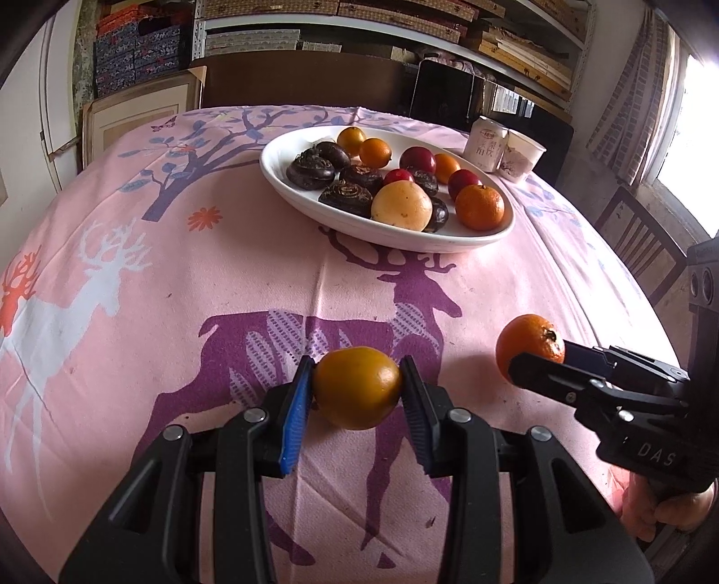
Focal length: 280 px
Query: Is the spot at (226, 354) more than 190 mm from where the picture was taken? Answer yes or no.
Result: no
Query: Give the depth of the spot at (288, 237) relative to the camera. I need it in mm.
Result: 198 mm
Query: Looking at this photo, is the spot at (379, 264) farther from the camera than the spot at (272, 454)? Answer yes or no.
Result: yes
